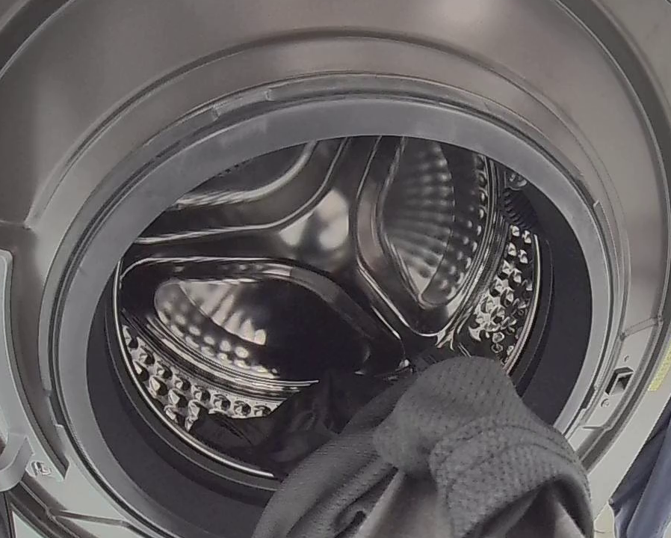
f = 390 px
Let me know whether the spot at (265,123) is farther from the camera than 0.09 m.
A. No B. Yes
B

which is deeper the spot at (214,63) or the spot at (252,256)
A. the spot at (214,63) B. the spot at (252,256)
B

What's the 3D distance the spot at (214,63) to the spot at (462,135)?
A. 0.201 m B. 0.100 m C. 0.405 m D. 0.816 m
B

What's the depth of the spot at (258,52) in this frame?
A. 0.192 m B. 0.131 m C. 0.280 m
B

Say the depth of the spot at (544,90).
A. 0.149 m B. 0.072 m C. 0.309 m
A

In this picture, how far from the camera is the spot at (462,135)?
A. 0.076 m B. 0.148 m
B

what is distance between the spot at (258,52) and the spot at (265,123)
A. 0.026 m B. 0.054 m
A

Estimate the true distance between the spot at (544,90) and the spot at (375,93).
A. 0.117 m B. 0.083 m
B

